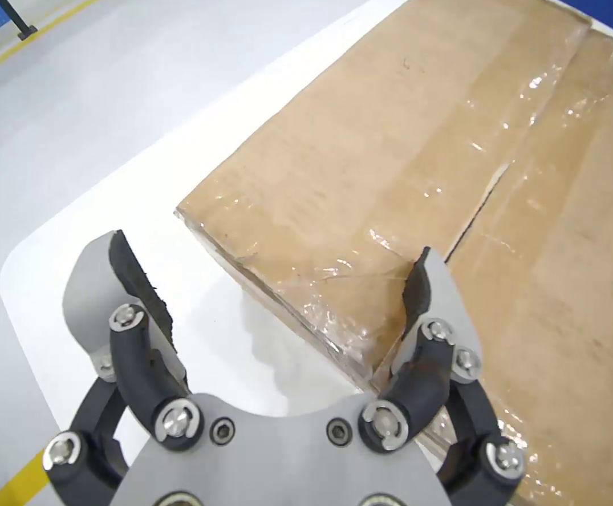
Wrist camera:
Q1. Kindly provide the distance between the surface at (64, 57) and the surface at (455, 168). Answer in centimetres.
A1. approx. 227.9 cm

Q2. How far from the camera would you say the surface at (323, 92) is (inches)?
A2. approx. 6.1 in

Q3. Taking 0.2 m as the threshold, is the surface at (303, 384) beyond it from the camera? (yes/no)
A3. yes

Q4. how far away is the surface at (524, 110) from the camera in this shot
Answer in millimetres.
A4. approx. 159 mm

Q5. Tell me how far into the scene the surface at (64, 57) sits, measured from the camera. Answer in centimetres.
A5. approx. 138.2 cm

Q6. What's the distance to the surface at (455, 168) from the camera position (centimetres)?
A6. approx. 14.3 cm

